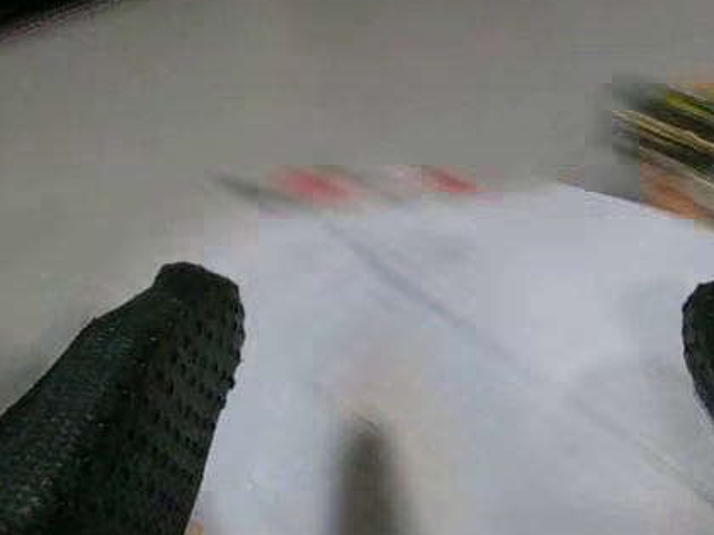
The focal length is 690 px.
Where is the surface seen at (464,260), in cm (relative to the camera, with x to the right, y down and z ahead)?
(2.5, -0.2, 15.6)

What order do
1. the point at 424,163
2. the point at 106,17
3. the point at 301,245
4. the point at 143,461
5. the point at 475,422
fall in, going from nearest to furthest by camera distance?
1. the point at 143,461
2. the point at 475,422
3. the point at 301,245
4. the point at 424,163
5. the point at 106,17

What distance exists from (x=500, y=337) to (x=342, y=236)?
0.068 metres

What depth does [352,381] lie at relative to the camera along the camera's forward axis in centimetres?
14.9

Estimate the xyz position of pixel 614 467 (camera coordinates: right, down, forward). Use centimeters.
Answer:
(3.8, 3.0, 10.1)

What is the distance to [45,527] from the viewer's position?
59 mm

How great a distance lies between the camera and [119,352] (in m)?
0.075

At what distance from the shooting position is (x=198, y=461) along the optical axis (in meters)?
0.087

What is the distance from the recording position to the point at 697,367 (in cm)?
9.4

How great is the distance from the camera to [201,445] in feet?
0.289

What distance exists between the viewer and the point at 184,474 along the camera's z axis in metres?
0.083

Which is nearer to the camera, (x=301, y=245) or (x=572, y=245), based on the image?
(x=572, y=245)

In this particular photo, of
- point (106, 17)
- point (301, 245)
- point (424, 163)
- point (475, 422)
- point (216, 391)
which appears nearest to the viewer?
point (216, 391)

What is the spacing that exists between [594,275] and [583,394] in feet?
0.098

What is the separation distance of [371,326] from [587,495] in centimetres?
6.7

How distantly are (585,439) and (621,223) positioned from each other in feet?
0.182

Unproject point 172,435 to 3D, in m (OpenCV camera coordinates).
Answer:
(-0.020, 0.019, 0.079)

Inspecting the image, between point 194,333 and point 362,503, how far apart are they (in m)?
0.060

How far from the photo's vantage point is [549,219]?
0.154m

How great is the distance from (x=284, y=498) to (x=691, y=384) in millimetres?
83

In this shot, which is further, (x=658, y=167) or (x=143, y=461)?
(x=658, y=167)

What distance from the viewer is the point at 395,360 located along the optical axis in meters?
0.145

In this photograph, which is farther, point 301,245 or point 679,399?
point 301,245
